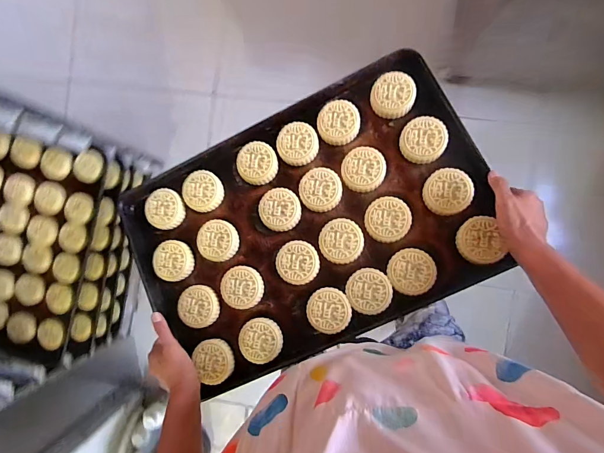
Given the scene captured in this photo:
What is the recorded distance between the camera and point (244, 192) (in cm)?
65.3

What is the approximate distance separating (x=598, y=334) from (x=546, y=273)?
0.273ft

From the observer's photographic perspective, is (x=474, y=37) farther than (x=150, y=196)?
Yes

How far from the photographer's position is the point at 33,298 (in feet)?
3.022

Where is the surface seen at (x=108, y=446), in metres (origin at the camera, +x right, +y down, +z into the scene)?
(-0.665, 0.757, 1.154)

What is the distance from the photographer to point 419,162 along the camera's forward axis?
0.602m

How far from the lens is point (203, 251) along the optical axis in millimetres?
619

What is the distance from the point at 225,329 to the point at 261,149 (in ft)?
1.058

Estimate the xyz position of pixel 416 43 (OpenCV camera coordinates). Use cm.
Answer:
(46.6, -74.3, 151.4)

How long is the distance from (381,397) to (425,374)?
0.053m

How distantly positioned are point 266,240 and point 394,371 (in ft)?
1.139

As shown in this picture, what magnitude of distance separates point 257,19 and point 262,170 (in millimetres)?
1133

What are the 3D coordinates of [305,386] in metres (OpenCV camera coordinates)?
(0.003, 0.167, 0.364)

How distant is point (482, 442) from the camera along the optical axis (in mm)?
241

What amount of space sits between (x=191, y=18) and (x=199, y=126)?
16.13 inches

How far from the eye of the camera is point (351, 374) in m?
0.346

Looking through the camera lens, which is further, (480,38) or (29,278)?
(480,38)

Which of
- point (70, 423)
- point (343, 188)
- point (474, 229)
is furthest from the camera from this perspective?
point (70, 423)

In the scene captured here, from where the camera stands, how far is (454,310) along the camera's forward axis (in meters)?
0.909

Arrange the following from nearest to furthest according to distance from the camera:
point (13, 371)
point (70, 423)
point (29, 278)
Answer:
1. point (13, 371)
2. point (29, 278)
3. point (70, 423)

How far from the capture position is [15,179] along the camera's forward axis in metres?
0.941

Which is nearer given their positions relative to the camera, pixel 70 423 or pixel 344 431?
pixel 344 431

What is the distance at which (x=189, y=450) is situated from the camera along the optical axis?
0.470 m
